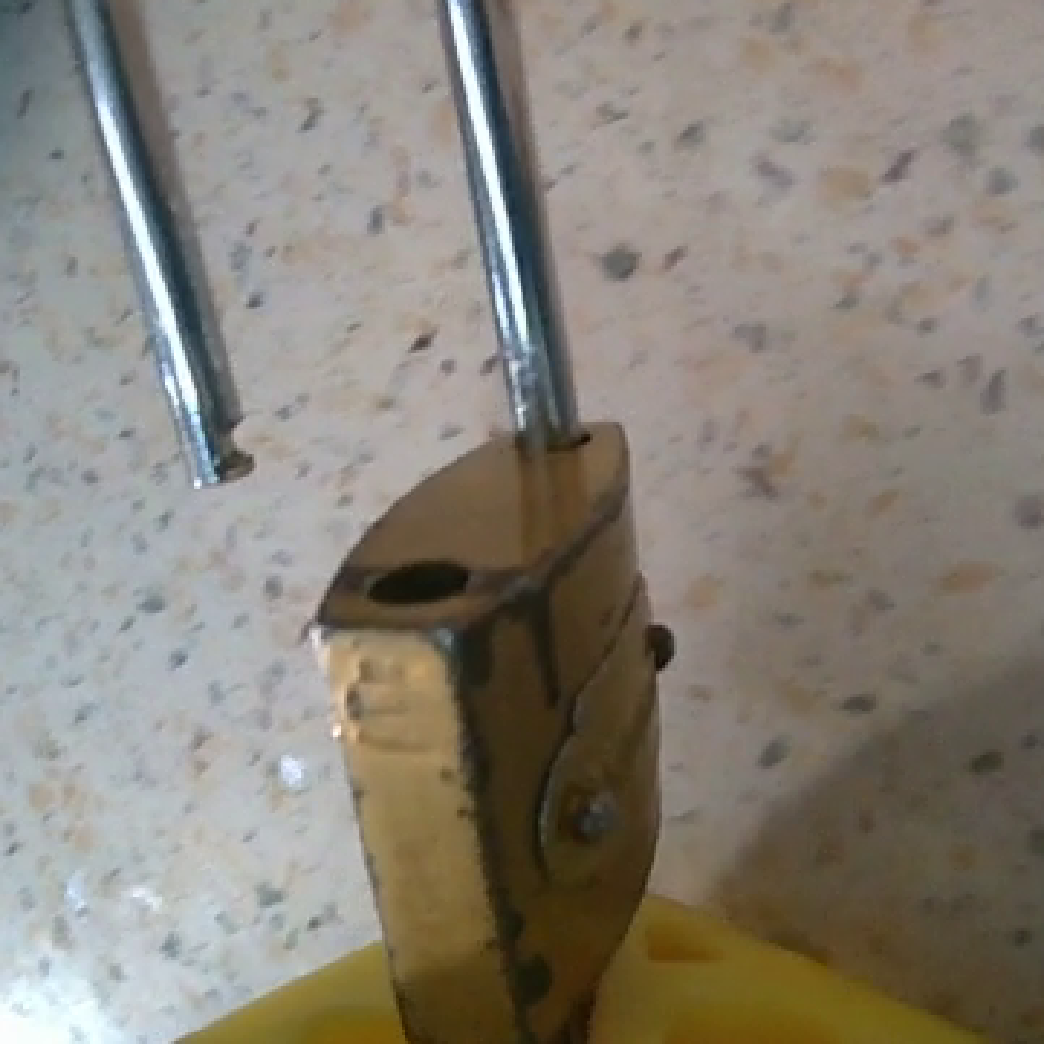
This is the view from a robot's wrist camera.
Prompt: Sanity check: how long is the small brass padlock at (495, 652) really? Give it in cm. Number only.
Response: 3.5

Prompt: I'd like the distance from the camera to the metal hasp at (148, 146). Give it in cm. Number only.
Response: 6.5

